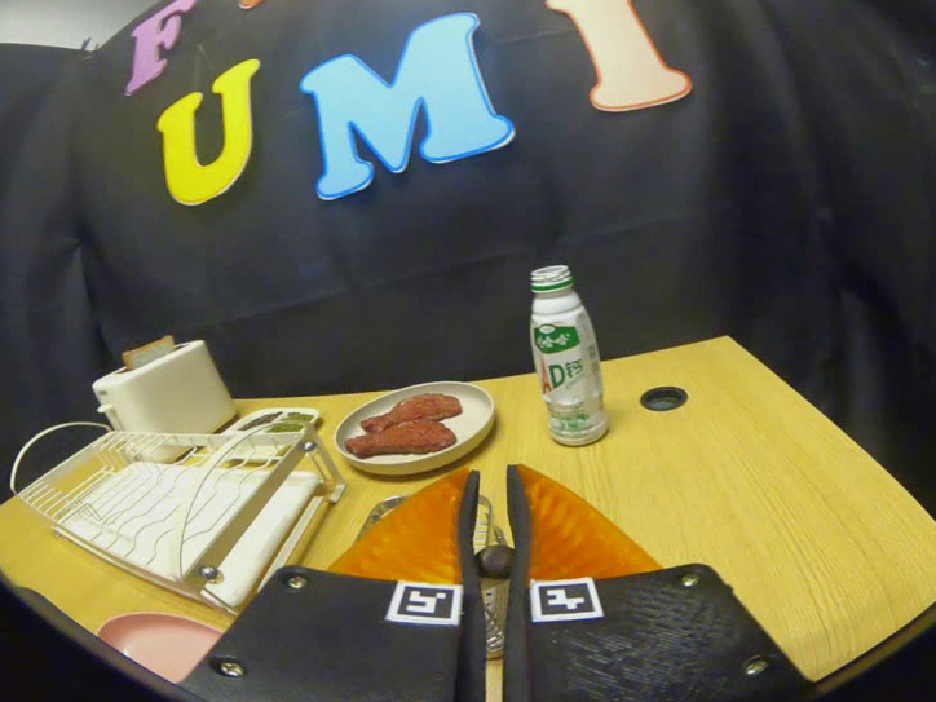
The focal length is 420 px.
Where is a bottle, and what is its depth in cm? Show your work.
Pixel: (566, 358)
Edge pixels: (535, 361), (597, 350)
Size in pixels = √((597 − 535)² + (361 − 350)²) = 63 px
Physical size ≈ 5.7 cm
Depth = focal length × physical size ÷ size in pixels = 420 × 5.7 ÷ 63 = 38.0 cm
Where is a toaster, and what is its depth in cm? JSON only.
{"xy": [164, 387], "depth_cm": 47.7}
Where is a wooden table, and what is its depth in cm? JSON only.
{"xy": [795, 520], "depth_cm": 19.8}
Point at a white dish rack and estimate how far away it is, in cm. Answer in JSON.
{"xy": [175, 500], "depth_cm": 33.4}
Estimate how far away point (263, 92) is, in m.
0.61
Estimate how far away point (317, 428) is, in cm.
54.7
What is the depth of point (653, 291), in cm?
59.3
